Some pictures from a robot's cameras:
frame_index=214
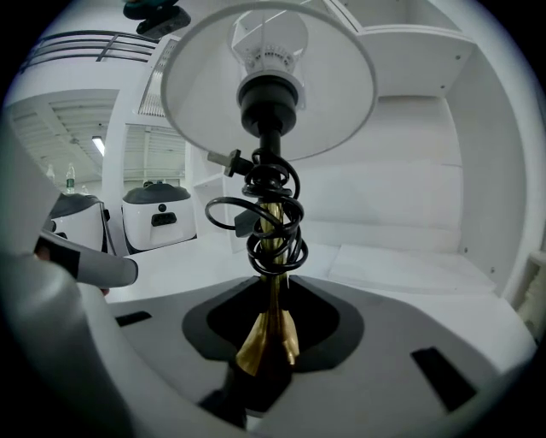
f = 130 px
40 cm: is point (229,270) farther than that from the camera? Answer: no
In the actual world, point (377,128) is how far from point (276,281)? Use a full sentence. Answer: Measured point to point, point (377,128) and point (276,281) are 49.5 cm apart.
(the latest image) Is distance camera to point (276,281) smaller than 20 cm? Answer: yes
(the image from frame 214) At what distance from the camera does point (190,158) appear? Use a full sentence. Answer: Seen from the camera, point (190,158) lies at a depth of 50.6 cm.
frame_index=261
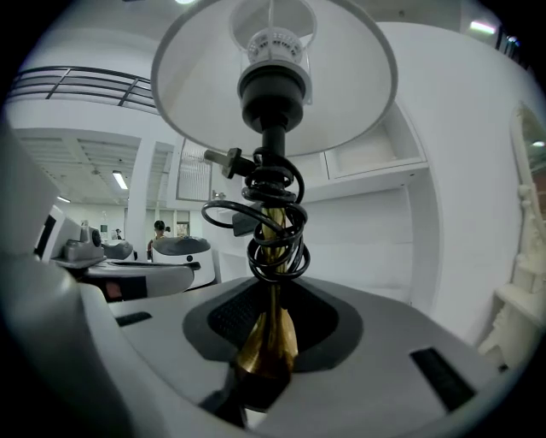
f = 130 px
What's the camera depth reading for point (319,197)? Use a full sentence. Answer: The distance from the camera to point (319,197) is 54.9 cm.
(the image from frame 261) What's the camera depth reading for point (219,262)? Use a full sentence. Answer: Looking through the camera, point (219,262) is about 126.1 cm away.
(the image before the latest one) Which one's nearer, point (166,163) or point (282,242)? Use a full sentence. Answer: When point (166,163) and point (282,242) are compared by distance to the camera, the closer is point (282,242).
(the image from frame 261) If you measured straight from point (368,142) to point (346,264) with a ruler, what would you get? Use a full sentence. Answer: distance from point (368,142) to point (346,264) is roughly 56.4 cm
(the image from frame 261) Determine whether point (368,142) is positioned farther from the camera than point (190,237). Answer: no
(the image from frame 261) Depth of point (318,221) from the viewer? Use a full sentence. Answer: Measured from the camera, point (318,221) is 63.0 cm away.
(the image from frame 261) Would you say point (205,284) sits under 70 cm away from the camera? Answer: no
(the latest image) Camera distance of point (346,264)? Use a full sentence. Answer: The camera is separated from point (346,264) by 53.6 cm.
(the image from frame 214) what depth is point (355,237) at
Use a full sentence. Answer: Seen from the camera, point (355,237) lies at a depth of 38.3 cm.
